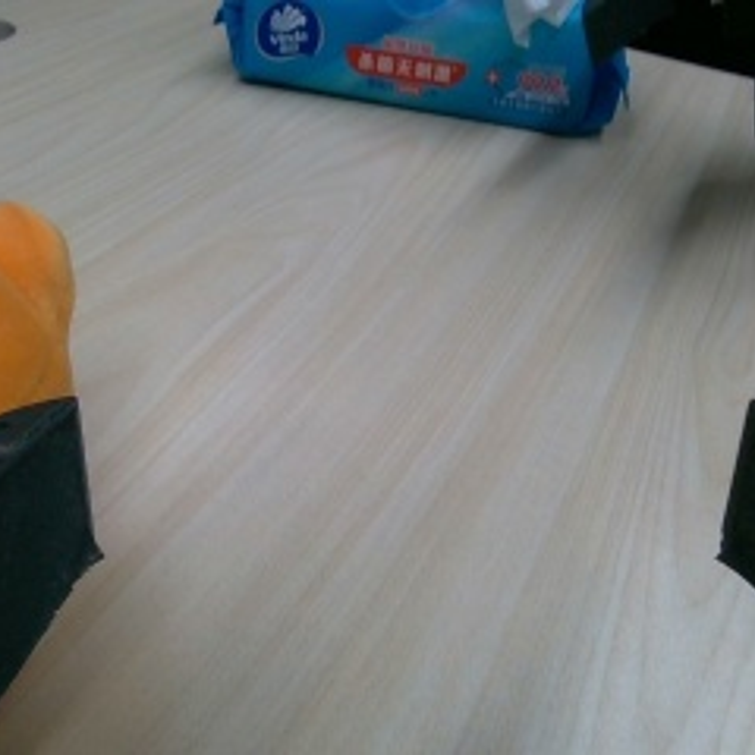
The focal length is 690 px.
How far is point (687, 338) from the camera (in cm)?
24.1
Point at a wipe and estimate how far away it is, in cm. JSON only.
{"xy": [470, 58], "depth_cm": 33.2}
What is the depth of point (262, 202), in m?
0.288
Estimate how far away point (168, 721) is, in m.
0.142
